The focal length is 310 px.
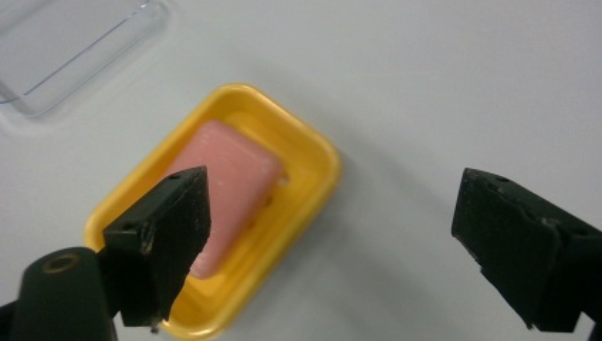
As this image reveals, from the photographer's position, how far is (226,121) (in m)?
0.199

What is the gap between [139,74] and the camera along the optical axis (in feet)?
0.745

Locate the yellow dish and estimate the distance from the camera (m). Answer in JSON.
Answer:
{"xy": [305, 171], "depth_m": 0.197}

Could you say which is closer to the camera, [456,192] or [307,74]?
[456,192]

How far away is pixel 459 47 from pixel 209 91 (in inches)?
7.88

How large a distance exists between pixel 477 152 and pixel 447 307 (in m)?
0.109

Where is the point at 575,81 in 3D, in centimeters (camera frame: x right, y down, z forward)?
(21.7, -7.0, 24.2)

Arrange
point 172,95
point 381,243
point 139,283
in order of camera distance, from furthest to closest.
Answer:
point 172,95 > point 381,243 > point 139,283

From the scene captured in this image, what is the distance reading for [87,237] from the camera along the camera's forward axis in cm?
15.8

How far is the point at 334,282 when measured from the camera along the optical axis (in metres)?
0.190

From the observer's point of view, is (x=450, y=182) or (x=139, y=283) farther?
(x=450, y=182)

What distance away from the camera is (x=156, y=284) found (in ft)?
0.220

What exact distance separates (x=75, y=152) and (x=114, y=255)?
0.606 feet

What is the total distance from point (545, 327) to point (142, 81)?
9.94 inches

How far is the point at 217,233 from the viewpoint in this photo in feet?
0.510

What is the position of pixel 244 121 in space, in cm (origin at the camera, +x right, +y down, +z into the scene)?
(-3.6, -3.2, 20.2)

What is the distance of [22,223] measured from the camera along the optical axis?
19.3 cm

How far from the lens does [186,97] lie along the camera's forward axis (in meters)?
0.223
